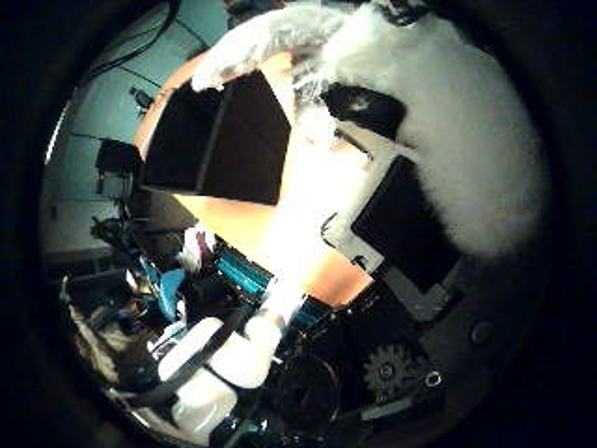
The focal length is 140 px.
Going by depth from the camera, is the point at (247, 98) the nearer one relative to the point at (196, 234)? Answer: Yes.
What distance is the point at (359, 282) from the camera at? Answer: 37.1 centimeters.
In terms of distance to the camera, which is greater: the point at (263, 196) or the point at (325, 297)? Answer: The point at (325, 297).
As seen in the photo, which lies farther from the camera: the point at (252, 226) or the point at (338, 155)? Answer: The point at (252, 226).
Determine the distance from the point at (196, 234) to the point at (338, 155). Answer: 122.9 centimeters.
